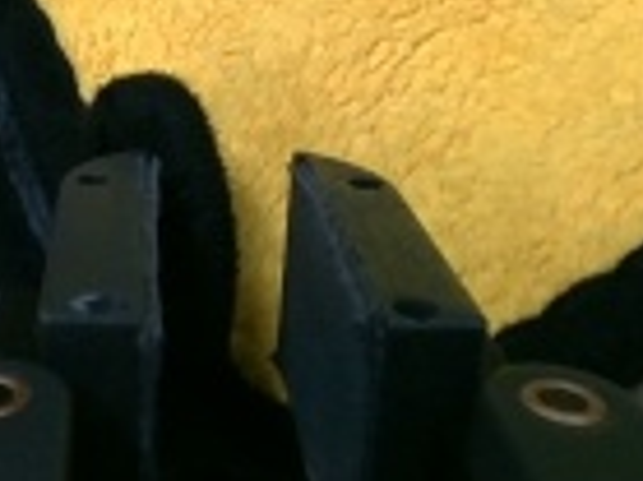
Prompt: From where the camera stands, is the spot at pixel (x=117, y=330) or the spot at pixel (x=11, y=25) closer?
Response: The spot at pixel (x=117, y=330).

Prompt: How far off is the spot at pixel (x=631, y=205) from whoever took this picture?
Response: 4.5 inches.

Prompt: For this photo, is the spot at pixel (x=525, y=6) or the spot at pixel (x=363, y=464) closer to the camera?
Response: The spot at pixel (x=363, y=464).

Prompt: The spot at pixel (x=284, y=450) is how far from the camera?
Response: 4.0 inches.

Prompt: Say the depth of the spot at pixel (x=538, y=154).
Response: 4.8 inches.

